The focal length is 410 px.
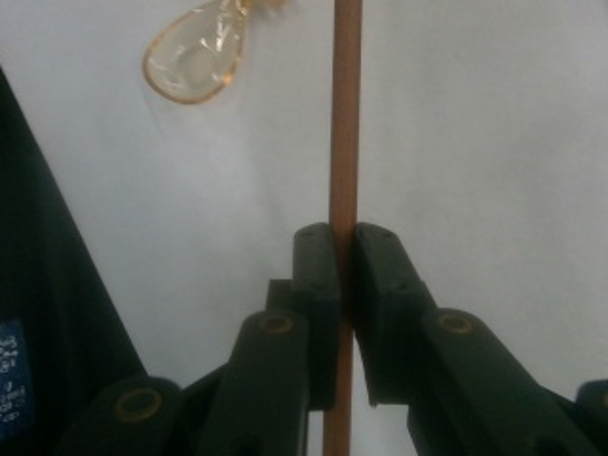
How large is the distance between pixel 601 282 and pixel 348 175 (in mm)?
131

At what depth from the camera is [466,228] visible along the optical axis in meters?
0.16

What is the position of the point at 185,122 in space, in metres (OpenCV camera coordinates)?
(-0.043, -0.038, 0.149)

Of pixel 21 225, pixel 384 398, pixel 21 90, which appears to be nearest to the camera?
pixel 384 398

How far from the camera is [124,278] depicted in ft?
0.49

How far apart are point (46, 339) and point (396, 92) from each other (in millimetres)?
188

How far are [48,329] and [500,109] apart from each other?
0.22 metres

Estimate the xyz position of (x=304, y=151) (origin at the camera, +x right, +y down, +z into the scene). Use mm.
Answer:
(0, -28, 152)

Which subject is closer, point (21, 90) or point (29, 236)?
point (21, 90)

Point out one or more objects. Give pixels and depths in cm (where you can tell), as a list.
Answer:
- clear amber plastic spoon (196, 59)
- reddish-brown chopstick (342, 133): 9.1 cm

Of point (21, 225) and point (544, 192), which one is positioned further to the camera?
point (21, 225)

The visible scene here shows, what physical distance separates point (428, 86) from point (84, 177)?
130 millimetres

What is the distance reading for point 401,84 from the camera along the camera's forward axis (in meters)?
0.15

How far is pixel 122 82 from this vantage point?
0.15 m

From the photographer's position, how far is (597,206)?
0.522 ft

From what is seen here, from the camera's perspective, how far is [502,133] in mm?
156

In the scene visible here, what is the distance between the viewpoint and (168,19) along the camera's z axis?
0.488ft

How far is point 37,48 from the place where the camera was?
0.478 ft
